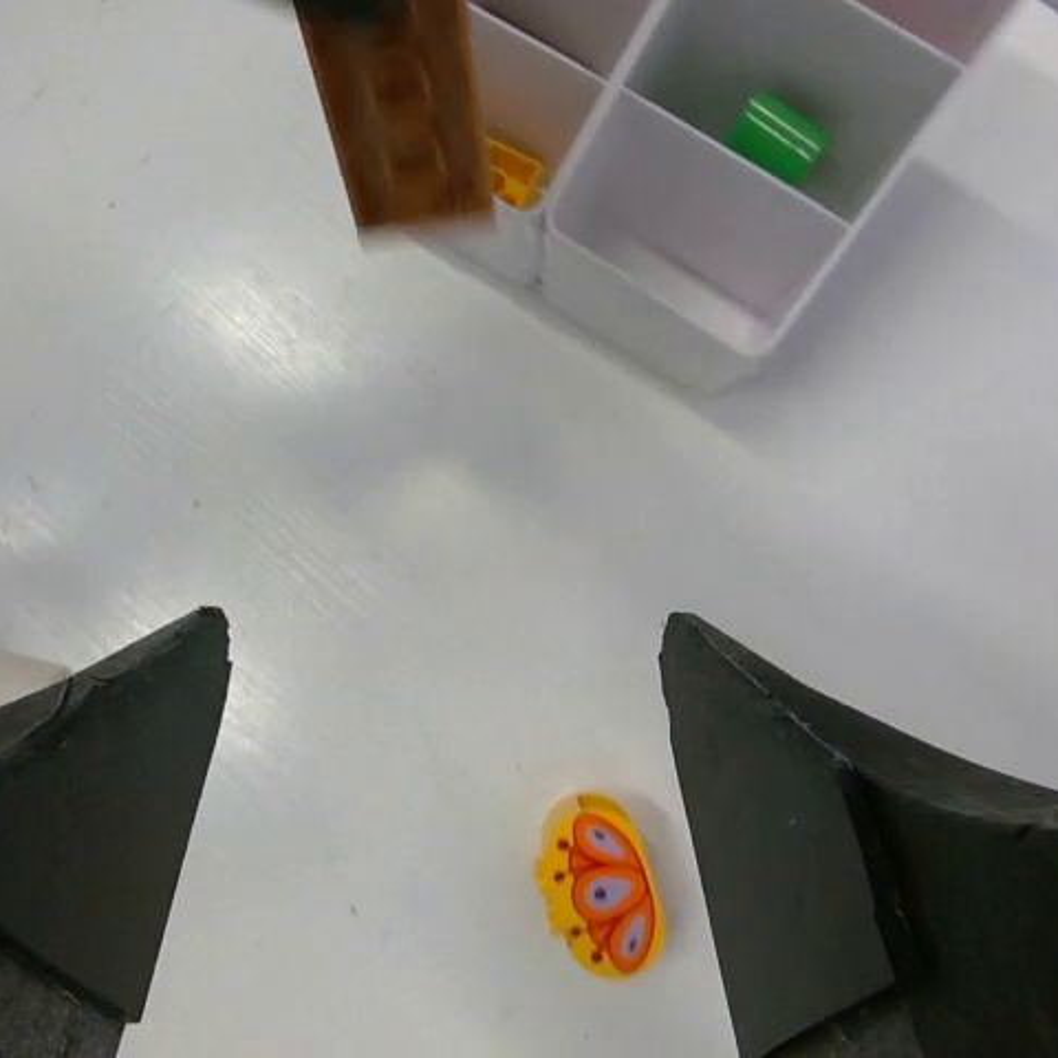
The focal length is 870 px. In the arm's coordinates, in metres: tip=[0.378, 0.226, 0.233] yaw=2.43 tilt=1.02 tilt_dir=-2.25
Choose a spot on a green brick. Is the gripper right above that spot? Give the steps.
Green brick: pixel (774, 137)
Going straight down, the gripper lands at: (493, 641)
Offset right in the picture ≈ 0.106 m
Offset up in the picture ≈ 0.181 m
Picture right, in the arm's axes = (cos(yaw), sin(yaw)) = (cos(2.43), sin(2.43)) = (-0.757, 0.653)
Picture up, in the arm's axes = (-sin(yaw), cos(yaw)) = (-0.653, -0.757)
Move = offset right × picture right + offset up × picture up = 0.106 × (-0.757, 0.653) + 0.181 × (-0.653, -0.757) = (-0.198, -0.068) m
Goal = tip + move = (0.378, 0.226) + (-0.198, -0.068) = (0.180, 0.158) m
Length of the move = √((-0.198)² + (-0.068)²) = 0.209 m
Lined up (within 0.02 m)? 0.209 ≥ 0.02, so no
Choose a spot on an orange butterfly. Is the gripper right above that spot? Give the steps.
Orange butterfly: pixel (594, 869)
Going straight down, the gripper lands at: (493, 641)
Offset right in the picture ≈ 0.039 m
Offset up in the picture ≈ -0.085 m
Picture right, in the arm's axes = (cos(yaw), sin(yaw)) = (cos(2.43), sin(2.43)) = (-0.757, 0.653)
Picture up, in the arm's axes = (-sin(yaw), cos(yaw)) = (-0.653, -0.757)
Move = offset right × picture right + offset up × picture up = 0.039 × (-0.757, 0.653) + (-0.085) × (-0.653, -0.757) = (0.026, 0.090) m
Goal = tip + move = (0.378, 0.226) + (0.026, 0.090) = (0.404, 0.316) m
Length of the move = √(0.026² + 0.090²) = 0.094 m
Lined up (within 0.02 m)? 0.094 ≥ 0.02, so no
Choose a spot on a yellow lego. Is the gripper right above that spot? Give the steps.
Yellow lego: pixel (514, 170)
Going straight down, the gripper lands at: (493, 641)
Offset right in the picture ≈ 0.010 m
Offset up in the picture ≈ 0.199 m
Picture right, in the arm's axes = (cos(yaw), sin(yaw)) = (cos(2.43), sin(2.43)) = (-0.757, 0.653)
Picture up, in the arm's axes = (-sin(yaw), cos(yaw)) = (-0.653, -0.757)
Move = offset right × picture right + offset up × picture up = 0.010 × (-0.757, 0.653) + 0.199 × (-0.653, -0.757) = (-0.138, -0.144) m
Goal = tip + move = (0.378, 0.226) + (-0.138, -0.144) = (0.240, 0.082) m
Length of the move = √((-0.138)² + (-0.144)²) = 0.199 m
Lined up (within 0.02 m)? 0.199 ≥ 0.02, so no
